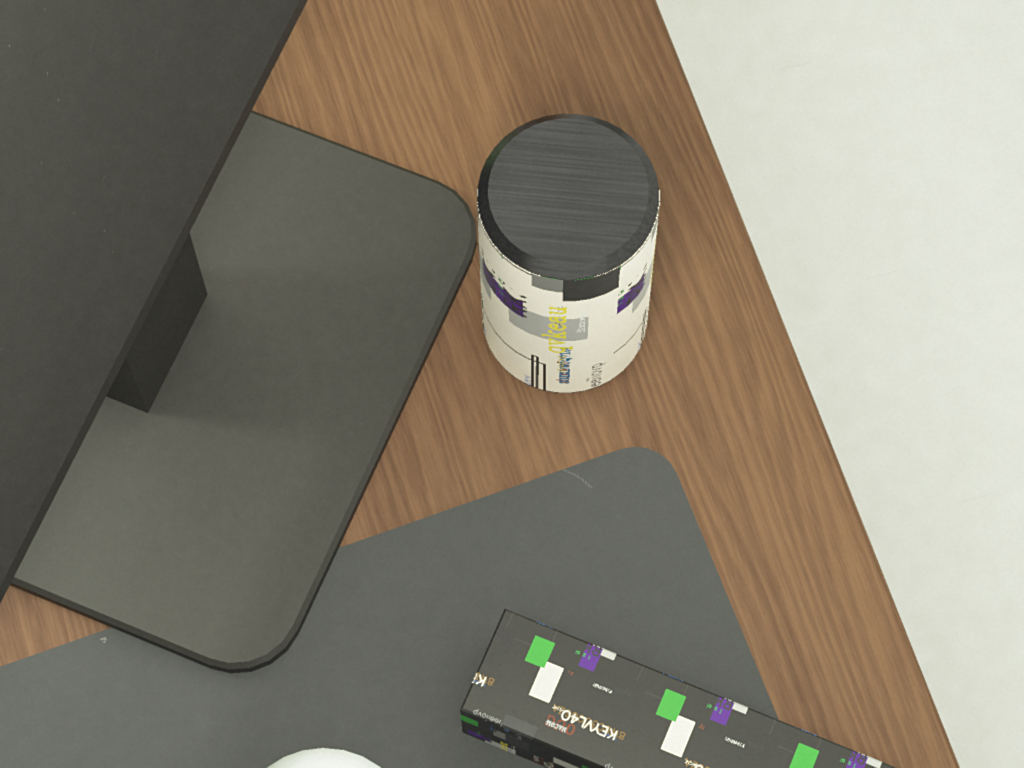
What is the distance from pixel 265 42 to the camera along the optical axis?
972mm

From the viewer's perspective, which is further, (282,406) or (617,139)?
(282,406)

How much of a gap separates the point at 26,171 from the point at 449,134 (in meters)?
0.337

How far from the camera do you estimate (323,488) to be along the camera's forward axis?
103.1cm

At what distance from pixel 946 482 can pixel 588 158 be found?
2.856ft

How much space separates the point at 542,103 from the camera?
110.4 cm

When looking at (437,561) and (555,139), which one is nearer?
(555,139)

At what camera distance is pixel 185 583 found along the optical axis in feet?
3.340

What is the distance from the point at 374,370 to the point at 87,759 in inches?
7.38

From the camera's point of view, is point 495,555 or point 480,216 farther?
point 495,555

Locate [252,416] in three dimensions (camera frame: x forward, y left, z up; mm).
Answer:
(1042, 102, -13)

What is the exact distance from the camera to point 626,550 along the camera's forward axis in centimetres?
103.2

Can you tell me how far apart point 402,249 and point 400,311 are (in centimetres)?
2.7

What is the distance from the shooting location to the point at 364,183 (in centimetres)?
107.9

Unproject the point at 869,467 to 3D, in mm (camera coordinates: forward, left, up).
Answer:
(1780, -240, -56)

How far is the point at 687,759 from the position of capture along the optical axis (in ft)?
3.164

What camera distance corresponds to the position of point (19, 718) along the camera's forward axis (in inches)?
39.75
